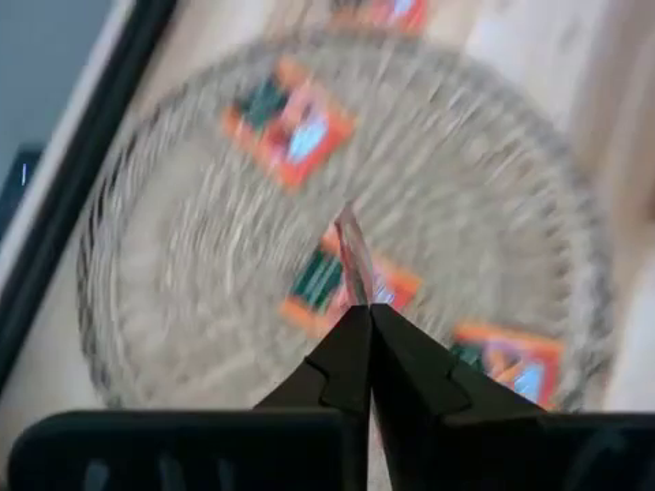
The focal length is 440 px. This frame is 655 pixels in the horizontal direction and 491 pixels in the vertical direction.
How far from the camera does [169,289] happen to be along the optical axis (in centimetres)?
31.3

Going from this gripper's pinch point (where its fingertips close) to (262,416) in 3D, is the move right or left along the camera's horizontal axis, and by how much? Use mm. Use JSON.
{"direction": "left", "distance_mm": 16}

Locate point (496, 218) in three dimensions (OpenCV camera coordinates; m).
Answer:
(0.120, -0.019, 0.314)

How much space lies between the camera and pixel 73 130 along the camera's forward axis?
1.059 feet

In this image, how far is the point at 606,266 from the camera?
310 millimetres

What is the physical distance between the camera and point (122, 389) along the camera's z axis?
305 millimetres

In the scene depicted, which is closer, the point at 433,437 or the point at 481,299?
the point at 433,437

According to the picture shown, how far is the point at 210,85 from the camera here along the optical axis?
1.094 ft

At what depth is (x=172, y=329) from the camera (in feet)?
1.01

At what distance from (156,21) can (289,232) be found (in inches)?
7.59

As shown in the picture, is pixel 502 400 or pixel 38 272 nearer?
pixel 502 400

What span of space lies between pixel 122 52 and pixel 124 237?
5.50 inches

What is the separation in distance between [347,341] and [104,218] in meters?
0.29

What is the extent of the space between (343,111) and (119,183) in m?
0.17

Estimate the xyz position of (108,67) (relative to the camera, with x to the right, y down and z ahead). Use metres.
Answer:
(-0.163, -0.133, 0.329)

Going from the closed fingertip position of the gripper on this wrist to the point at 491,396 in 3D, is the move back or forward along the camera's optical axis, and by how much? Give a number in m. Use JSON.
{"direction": "back", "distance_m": 0.047}

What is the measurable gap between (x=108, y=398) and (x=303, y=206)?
0.19 m

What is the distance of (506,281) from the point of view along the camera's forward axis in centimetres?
30.9

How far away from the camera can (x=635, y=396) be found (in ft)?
0.98

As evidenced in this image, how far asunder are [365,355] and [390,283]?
0.757 ft

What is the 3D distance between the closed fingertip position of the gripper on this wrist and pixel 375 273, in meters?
0.20

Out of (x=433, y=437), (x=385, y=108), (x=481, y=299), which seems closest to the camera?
(x=433, y=437)

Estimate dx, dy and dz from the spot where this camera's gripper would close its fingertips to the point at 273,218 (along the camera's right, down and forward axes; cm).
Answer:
(-5.0, -3.9, 20.8)

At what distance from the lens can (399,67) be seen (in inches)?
13.12

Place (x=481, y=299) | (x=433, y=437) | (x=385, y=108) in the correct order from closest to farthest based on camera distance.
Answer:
(x=433, y=437), (x=481, y=299), (x=385, y=108)

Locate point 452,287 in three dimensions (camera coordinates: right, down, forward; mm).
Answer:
(87, 29, 308)
